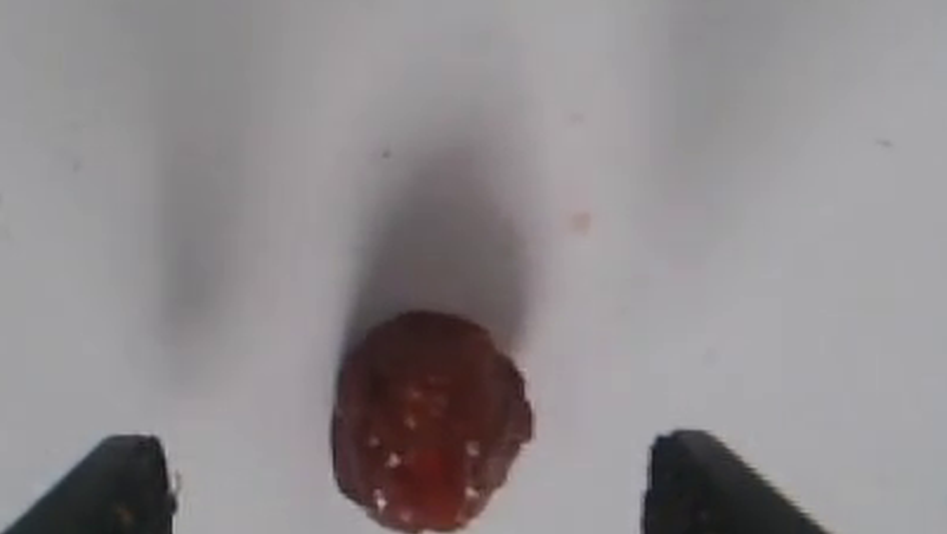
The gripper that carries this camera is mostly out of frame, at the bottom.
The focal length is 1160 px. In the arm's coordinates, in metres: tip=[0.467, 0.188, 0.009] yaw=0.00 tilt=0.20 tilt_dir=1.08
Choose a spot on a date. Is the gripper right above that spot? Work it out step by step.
Date: pixel (428, 419)
Spot straight below the gripper: (410, 505)
Offset right in the image ≈ 0.001 m
Offset up in the image ≈ 0.009 m
Image right, in the arm's axes = (cos(yaw), sin(yaw)) = (cos(0.00), sin(0.00)) = (1.000, 0.000)
Image up, in the arm's axes = (-sin(yaw), cos(yaw)) = (0.000, 1.000)
Move = offset right · image right + offset up · image up = 0.001 · (1.000, 0.000) + 0.009 · (0.000, 1.000) = (0.001, 0.009) m
Target = tip + move = (0.467, 0.188) + (0.001, 0.009) = (0.468, 0.197) m
Length of the move = √(0.001² + 0.009²) = 0.009 m
Lined up (within 0.02 m)? 0.009 < 0.02, so yes
